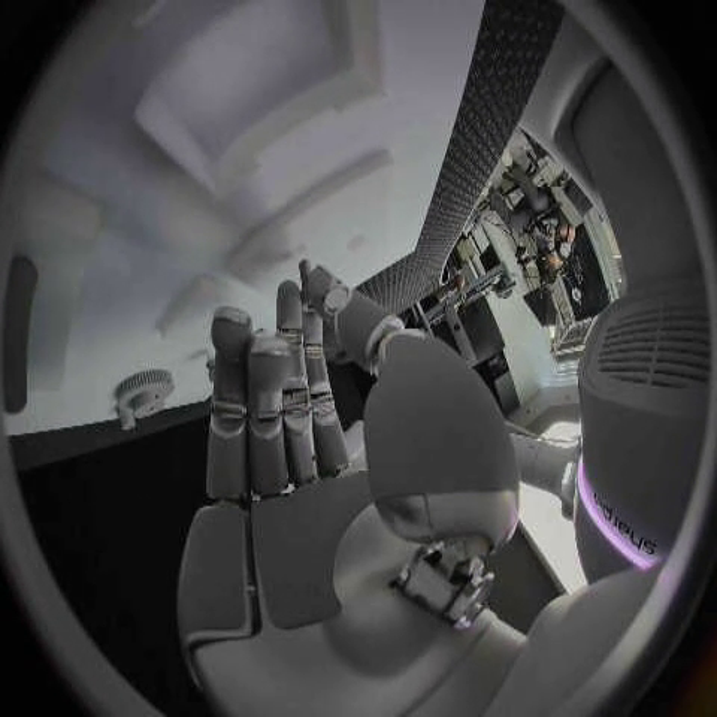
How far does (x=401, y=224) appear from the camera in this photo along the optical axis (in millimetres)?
172

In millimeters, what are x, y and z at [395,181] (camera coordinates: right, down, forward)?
(28, -96, 115)

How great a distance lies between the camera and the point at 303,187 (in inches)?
3.44

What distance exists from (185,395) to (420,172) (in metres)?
0.331

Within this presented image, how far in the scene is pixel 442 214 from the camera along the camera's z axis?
0.200 m

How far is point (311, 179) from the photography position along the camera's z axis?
0.281 feet

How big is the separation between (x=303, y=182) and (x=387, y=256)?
0.153 metres

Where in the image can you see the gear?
[142,392]

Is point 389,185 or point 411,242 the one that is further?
point 411,242

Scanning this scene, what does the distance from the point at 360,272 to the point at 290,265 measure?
0.342ft

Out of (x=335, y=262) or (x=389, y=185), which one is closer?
(x=389, y=185)

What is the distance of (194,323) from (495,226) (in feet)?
11.339

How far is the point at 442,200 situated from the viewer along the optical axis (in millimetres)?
173

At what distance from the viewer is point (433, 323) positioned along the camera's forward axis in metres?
1.294

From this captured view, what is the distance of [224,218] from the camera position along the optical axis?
77mm

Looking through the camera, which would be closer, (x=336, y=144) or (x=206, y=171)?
(x=206, y=171)

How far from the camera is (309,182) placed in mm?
87

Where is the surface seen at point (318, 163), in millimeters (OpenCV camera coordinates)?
(-17, -75, 79)
